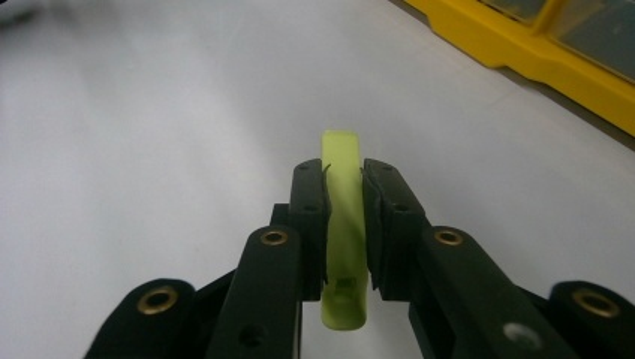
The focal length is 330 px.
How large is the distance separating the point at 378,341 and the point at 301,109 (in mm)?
128

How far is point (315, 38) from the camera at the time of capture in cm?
22.9

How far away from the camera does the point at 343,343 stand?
127 mm

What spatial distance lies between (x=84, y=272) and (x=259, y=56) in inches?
6.34

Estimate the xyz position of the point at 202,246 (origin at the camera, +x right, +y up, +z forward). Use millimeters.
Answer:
(-53, -31, 150)

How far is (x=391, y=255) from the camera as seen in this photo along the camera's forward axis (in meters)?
0.075

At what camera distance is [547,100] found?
0.188 m

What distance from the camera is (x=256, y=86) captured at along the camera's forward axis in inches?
8.08

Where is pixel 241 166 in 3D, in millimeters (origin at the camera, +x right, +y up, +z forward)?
(-40, 7, 173)

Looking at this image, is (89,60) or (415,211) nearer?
(415,211)

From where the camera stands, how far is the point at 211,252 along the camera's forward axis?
148 mm

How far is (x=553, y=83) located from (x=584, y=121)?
0.091ft

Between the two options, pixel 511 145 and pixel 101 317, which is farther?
pixel 511 145

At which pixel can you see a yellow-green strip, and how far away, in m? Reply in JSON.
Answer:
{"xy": [343, 225], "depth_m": 0.090}

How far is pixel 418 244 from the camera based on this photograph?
0.233ft

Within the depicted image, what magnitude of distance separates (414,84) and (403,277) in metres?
0.153

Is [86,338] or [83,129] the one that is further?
[83,129]

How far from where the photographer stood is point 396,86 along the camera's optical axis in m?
0.200
